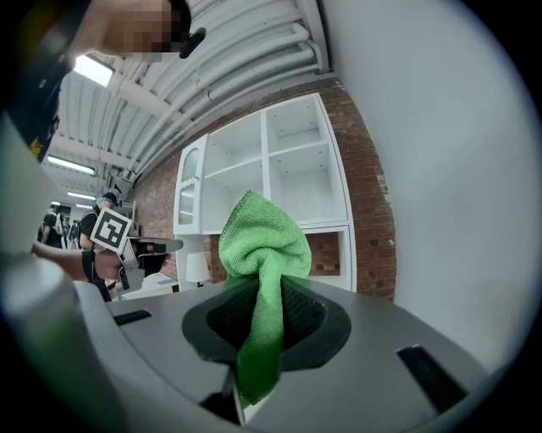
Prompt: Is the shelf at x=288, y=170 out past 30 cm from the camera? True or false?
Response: True.

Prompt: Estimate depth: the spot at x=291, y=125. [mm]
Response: Approx. 700 mm.

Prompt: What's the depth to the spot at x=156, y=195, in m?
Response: Approx. 1.652 m.

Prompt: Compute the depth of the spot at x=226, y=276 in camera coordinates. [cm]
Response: Approx. 92.1 cm.

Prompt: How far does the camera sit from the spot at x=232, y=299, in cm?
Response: Approx. 6.7 cm.

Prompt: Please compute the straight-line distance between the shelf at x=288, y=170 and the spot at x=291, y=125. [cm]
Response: Approx. 31.3 cm.

